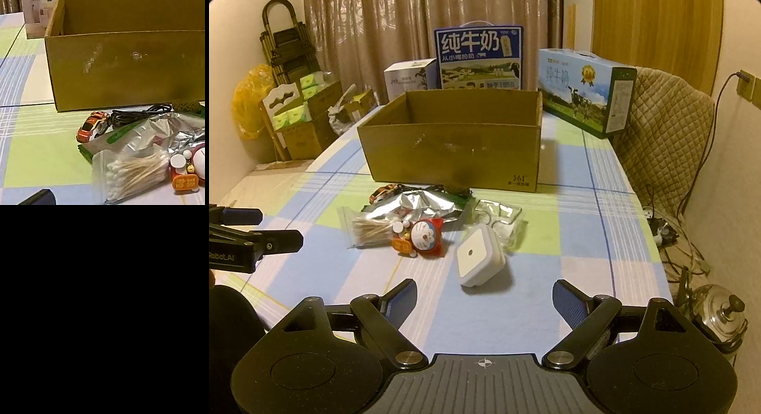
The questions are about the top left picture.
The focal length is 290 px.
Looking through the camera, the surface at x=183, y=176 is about 30.7 centimeters away.
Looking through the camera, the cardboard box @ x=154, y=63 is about 40.7 centimeters away.
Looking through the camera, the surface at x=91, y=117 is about 40.9 centimeters away.
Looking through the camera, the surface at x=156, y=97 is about 44.6 centimeters away.
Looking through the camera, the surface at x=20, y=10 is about 164.2 centimeters away.
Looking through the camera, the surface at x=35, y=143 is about 40.3 centimeters away.
